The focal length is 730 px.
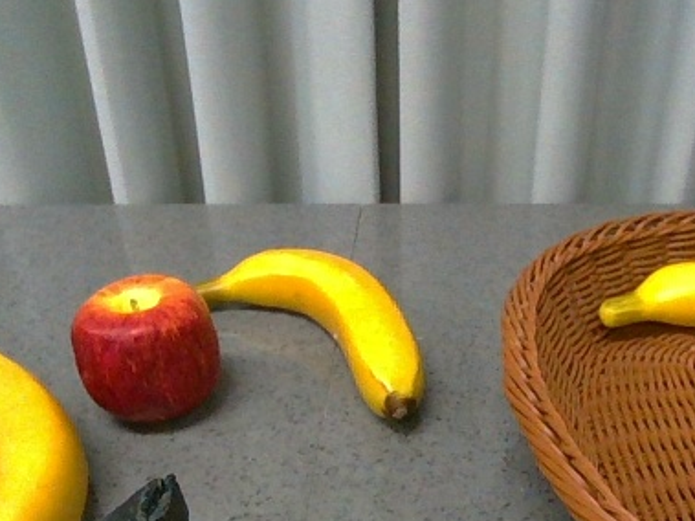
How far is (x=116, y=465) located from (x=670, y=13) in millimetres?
540

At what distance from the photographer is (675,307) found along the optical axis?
1.274 ft

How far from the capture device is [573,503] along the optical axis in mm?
214

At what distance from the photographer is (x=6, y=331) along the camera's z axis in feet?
1.522

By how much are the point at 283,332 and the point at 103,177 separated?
13.67 inches

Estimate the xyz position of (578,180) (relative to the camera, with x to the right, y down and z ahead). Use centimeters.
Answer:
(20.7, -7.1, 64.9)

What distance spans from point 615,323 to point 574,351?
0.119ft

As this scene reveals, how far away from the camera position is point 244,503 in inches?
12.33

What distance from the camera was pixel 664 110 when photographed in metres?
0.627

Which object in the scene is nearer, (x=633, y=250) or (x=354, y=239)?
(x=633, y=250)

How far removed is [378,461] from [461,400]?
0.207 ft

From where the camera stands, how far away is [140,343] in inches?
13.46

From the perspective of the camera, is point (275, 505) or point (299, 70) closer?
point (275, 505)

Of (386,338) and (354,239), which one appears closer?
(386,338)

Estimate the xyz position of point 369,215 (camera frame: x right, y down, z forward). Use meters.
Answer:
(0.019, -0.037, 0.626)

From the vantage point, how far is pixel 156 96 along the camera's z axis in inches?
25.97

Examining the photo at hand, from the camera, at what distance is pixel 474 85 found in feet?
2.074

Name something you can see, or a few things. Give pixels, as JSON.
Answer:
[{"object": "banana basket", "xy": [545, 358]}]
